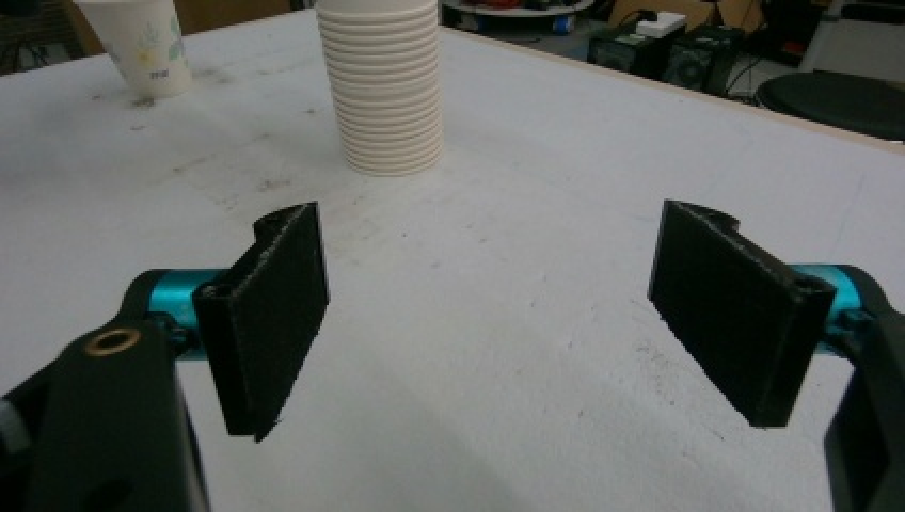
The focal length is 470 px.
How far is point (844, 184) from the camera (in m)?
0.298
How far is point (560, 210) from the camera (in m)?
0.279
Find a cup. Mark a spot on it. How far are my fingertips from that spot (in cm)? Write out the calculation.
Where the fingertips would meet: at (488, 282), depth: about 11.2 cm
Cup: at (133, 24), depth: about 37.7 cm
Forward = object depth - fingertip depth = 37.7 - 11.2 = 26.5 cm
Right of the fingertips: about -27.0 cm
Down from the fingertips: about -19.6 cm
Distance = sqrt(forward^2 + right^2 + down^2) = sqrt(26.5^2 + (-27.0)^2 + (-19.6)^2) = 42.6 cm
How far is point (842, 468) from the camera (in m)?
0.068
